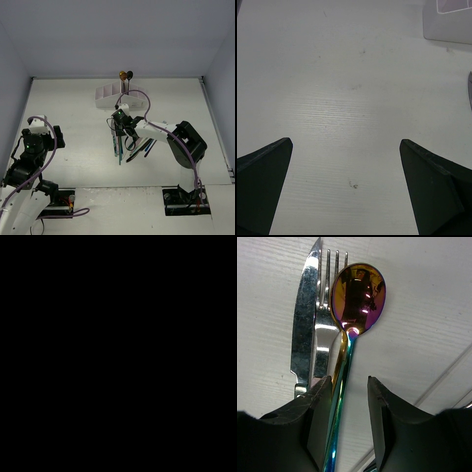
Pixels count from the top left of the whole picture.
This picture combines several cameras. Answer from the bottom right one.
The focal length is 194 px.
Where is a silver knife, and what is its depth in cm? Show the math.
Pixel: (304, 320)
Opposite edges: (294, 316), (314, 317)
Apparent span = √((314 - 294)² + (317 - 316)²) = 20 px
Physical span ≈ 1.7 cm
Depth = focal length · physical span / apparent span = 194 · 1.7 / 20 = 16.5 cm
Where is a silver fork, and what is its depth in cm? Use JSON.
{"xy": [325, 310], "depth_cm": 16.2}
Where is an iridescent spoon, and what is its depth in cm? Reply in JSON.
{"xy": [358, 295], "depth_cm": 14.5}
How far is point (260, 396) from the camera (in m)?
0.180
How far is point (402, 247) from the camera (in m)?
0.151
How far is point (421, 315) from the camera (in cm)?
16.0
